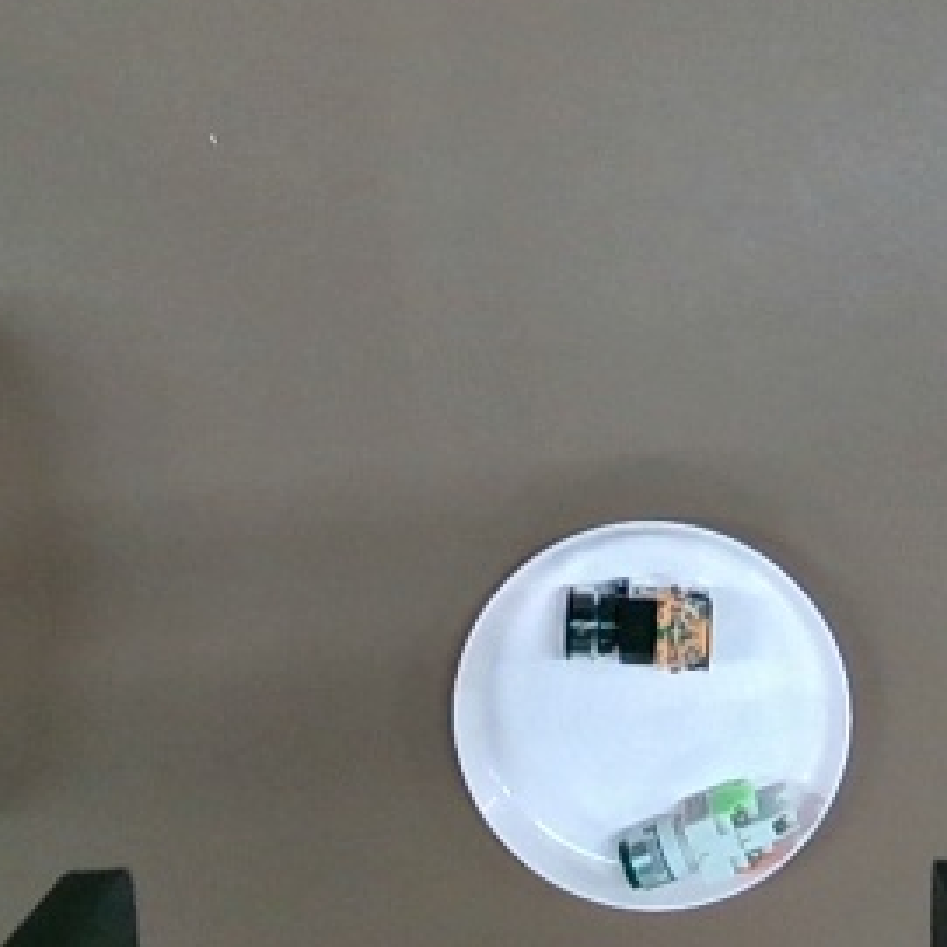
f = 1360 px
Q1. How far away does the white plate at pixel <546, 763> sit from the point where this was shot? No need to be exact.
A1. 64 centimetres

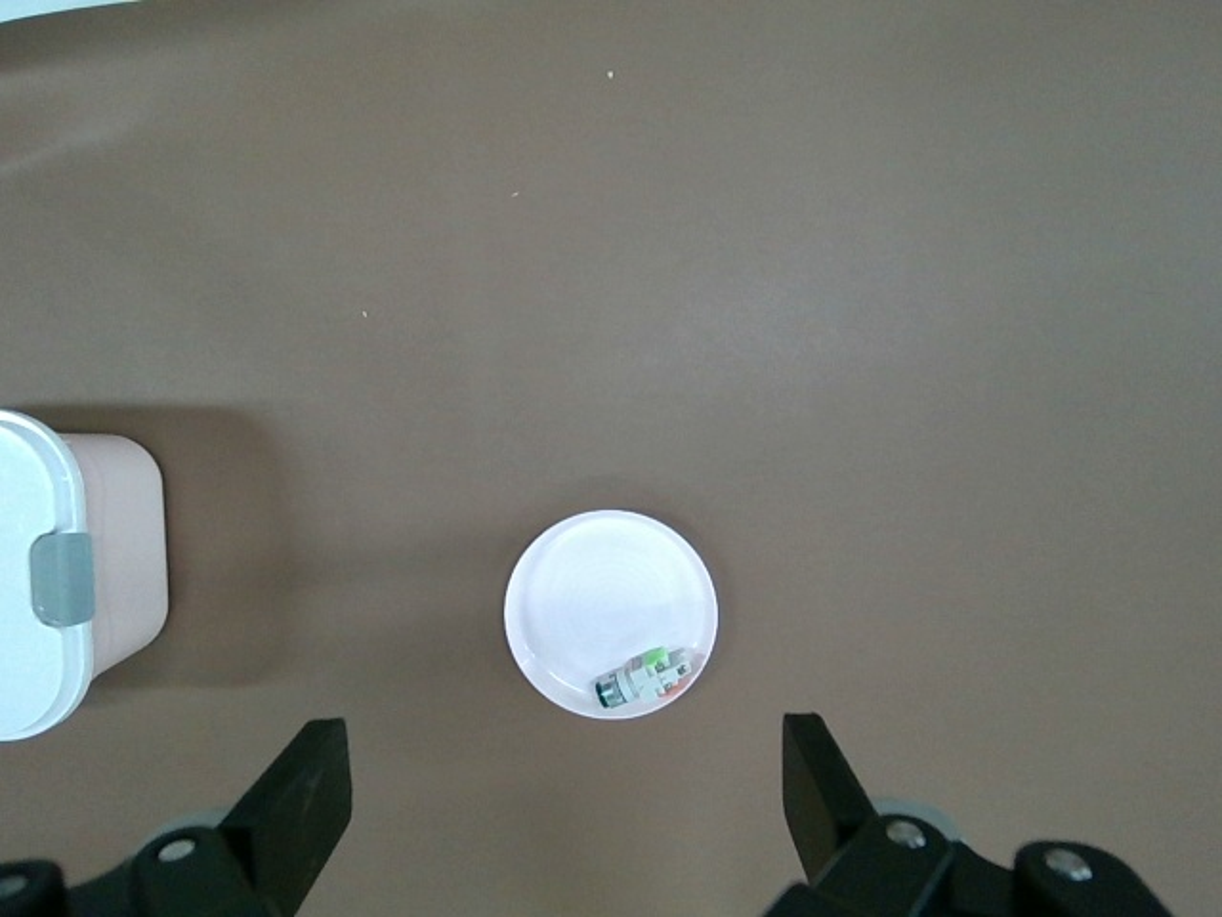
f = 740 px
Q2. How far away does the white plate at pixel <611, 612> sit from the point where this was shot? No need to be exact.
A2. 65 centimetres

